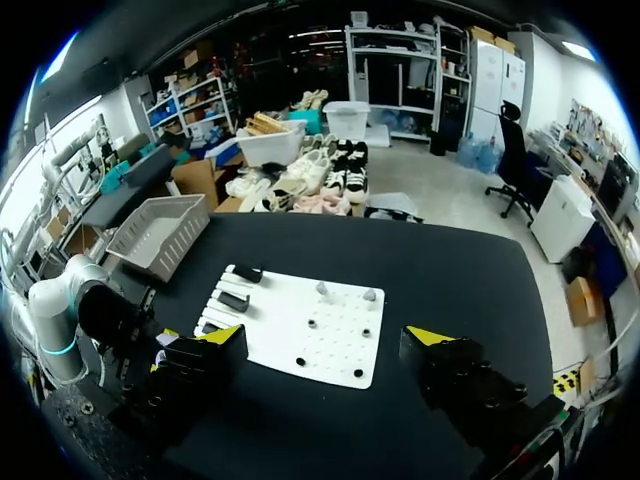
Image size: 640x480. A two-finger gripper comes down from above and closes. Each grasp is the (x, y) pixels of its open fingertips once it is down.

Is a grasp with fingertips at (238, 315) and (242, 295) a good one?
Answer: Yes

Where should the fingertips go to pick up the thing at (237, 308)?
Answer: [[233, 316], [243, 295]]

